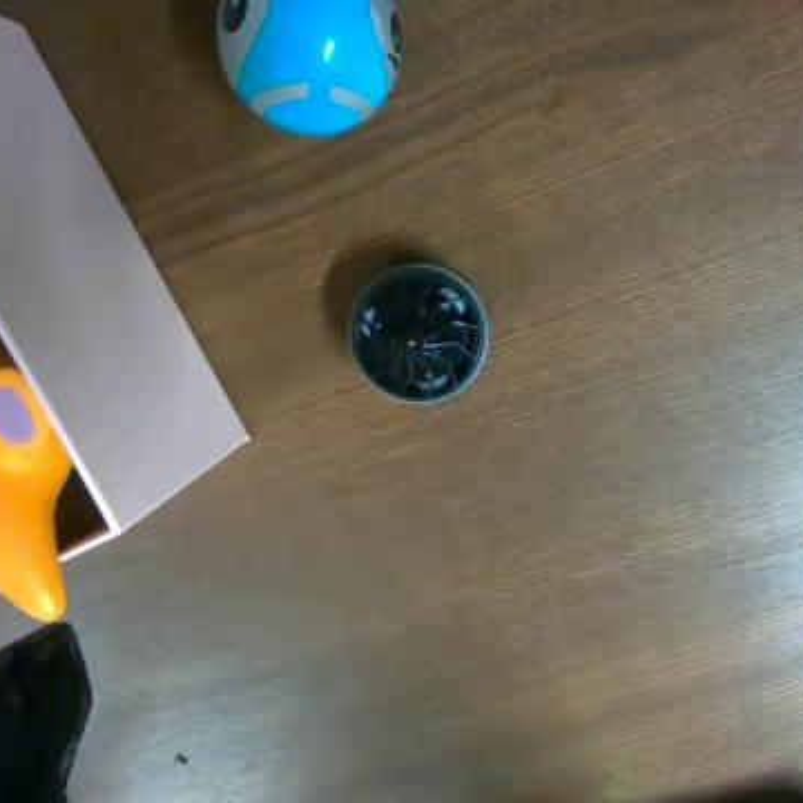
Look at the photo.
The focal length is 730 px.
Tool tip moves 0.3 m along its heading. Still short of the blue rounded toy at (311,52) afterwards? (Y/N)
N.
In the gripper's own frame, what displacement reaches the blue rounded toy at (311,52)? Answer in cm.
It's 3.9 cm to the left, 7.6 cm up and 17.1 cm forward in the gripper's frame.
